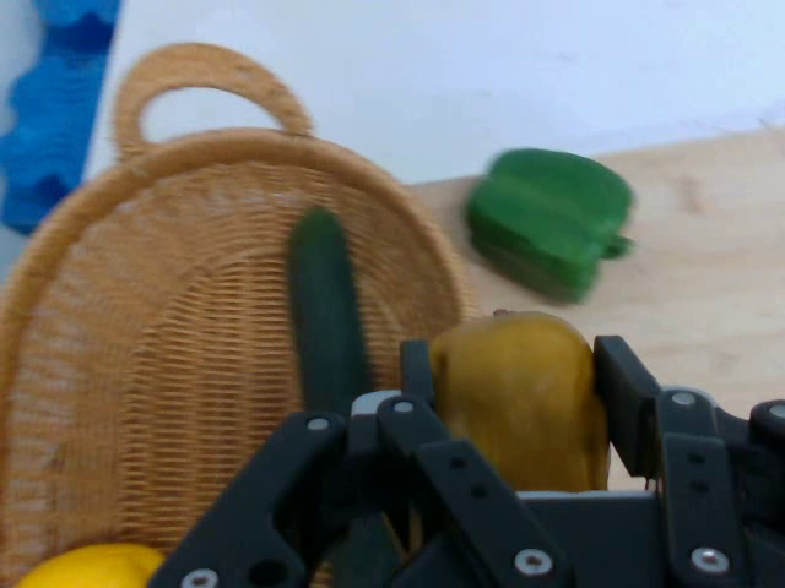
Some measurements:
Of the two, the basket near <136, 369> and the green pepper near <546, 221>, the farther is the basket.
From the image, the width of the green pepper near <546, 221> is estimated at eight centimetres.
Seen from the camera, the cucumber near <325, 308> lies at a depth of forty centimetres.
